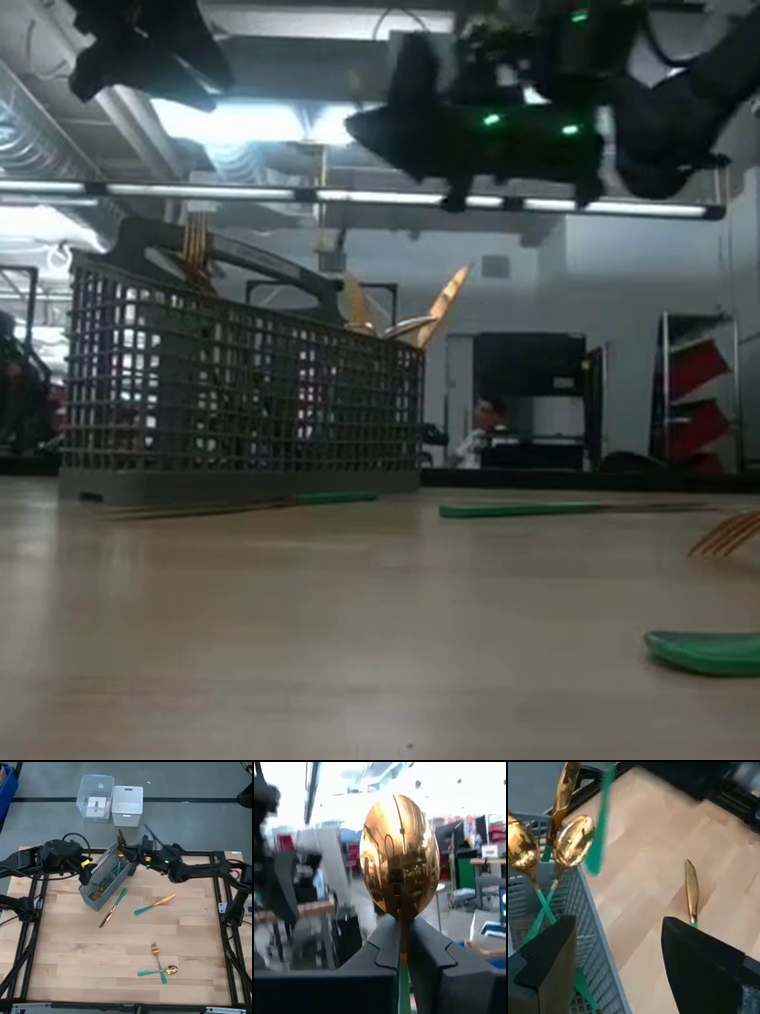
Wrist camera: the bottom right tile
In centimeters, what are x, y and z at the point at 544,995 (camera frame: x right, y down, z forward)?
(-1.9, 2.3, 6.4)

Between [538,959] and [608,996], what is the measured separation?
0.817ft

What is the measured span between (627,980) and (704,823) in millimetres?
376

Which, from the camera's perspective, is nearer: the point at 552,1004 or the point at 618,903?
the point at 552,1004

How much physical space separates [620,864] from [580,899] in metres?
0.20

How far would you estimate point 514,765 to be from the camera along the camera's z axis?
1881 mm

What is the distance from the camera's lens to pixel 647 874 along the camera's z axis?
525 mm

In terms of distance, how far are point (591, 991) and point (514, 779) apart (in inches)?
71.51

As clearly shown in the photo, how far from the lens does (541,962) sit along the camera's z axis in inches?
2.70

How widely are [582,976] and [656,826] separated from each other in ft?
1.13

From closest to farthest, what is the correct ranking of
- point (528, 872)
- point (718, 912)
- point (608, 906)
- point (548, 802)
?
point (528, 872)
point (608, 906)
point (718, 912)
point (548, 802)

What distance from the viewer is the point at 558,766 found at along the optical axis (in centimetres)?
198.3

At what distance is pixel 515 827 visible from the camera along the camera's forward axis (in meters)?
0.30

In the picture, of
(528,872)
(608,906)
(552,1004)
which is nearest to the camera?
(552,1004)

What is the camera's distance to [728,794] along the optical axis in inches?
27.59

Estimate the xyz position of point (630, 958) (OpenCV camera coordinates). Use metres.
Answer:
(-0.007, 0.099, 0.431)

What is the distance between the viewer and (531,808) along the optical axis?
1.71m

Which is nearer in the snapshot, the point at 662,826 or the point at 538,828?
the point at 538,828

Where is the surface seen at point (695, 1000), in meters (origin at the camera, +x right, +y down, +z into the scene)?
(0.015, 0.029, 0.081)

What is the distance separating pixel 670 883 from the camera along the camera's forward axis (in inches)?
20.82

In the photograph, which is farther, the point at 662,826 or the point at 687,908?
the point at 662,826

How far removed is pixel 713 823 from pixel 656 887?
226 millimetres

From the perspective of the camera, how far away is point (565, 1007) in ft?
0.29
